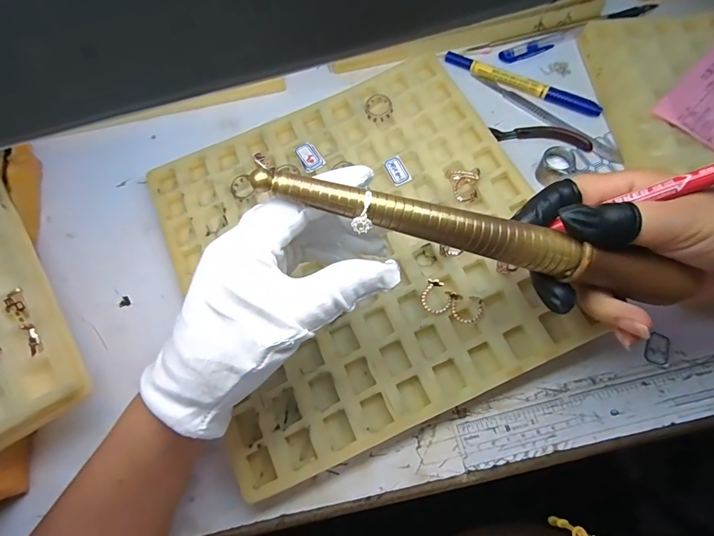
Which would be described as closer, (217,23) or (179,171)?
(179,171)

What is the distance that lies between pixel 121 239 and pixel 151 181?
0.053 meters

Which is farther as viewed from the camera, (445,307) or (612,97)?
(612,97)

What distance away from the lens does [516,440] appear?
0.258m

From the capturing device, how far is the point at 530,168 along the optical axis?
331 mm

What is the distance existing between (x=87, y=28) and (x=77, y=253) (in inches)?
10.23

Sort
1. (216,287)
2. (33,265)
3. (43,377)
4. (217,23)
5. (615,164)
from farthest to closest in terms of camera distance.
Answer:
1. (217,23)
2. (615,164)
3. (33,265)
4. (43,377)
5. (216,287)

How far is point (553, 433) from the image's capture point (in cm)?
25.8

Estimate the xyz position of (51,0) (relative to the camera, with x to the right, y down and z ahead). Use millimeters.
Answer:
(-296, -259, 391)

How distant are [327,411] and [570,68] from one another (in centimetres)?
36.5

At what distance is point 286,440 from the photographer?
0.257 meters

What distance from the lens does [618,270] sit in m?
0.203

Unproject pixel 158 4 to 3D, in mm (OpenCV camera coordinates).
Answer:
(-216, -287, 439)

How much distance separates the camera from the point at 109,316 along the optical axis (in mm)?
300

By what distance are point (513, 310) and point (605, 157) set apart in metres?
0.165

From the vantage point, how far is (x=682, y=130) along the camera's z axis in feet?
1.021

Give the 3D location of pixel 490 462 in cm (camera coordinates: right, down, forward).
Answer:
(8.4, 12.3, 25.4)

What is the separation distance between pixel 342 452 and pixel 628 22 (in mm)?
424

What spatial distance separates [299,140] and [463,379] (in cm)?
22.6

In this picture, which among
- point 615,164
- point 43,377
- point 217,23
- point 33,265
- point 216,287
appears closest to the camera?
point 216,287

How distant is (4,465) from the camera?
244mm

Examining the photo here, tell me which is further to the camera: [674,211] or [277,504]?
[277,504]

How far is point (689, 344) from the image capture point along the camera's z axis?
274mm
